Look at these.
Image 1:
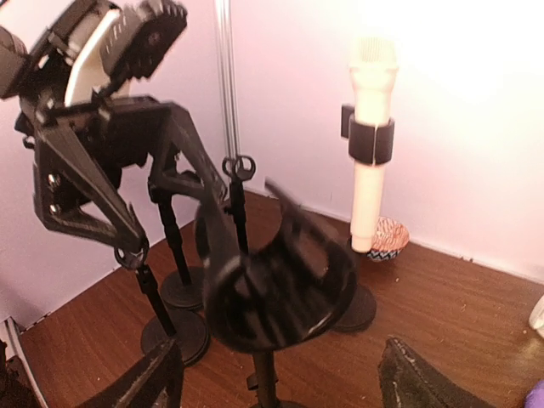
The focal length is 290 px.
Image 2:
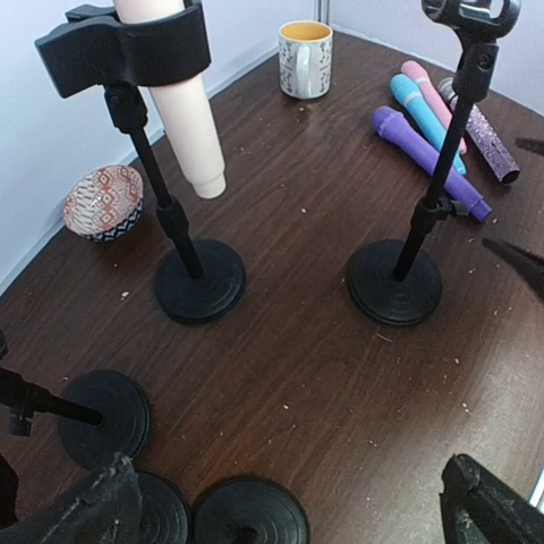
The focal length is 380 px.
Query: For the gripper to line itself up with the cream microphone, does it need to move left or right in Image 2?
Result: left
